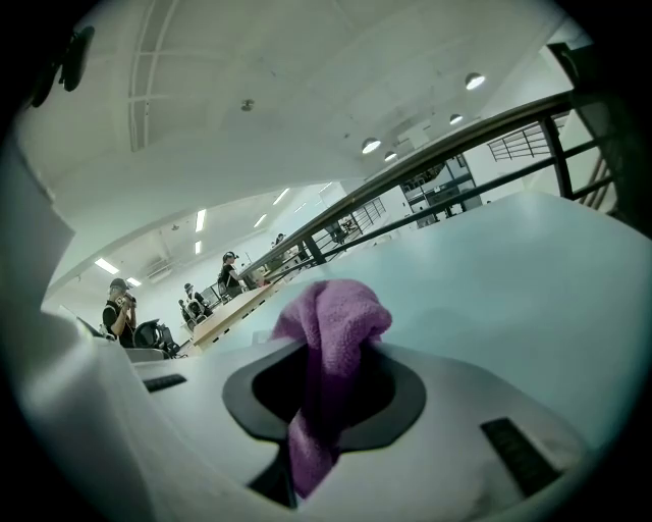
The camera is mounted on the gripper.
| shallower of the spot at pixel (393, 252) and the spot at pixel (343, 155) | spot at pixel (393, 252) |
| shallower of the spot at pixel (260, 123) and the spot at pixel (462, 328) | spot at pixel (462, 328) |
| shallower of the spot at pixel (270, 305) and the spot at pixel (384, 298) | spot at pixel (384, 298) |
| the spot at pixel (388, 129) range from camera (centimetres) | 403 |
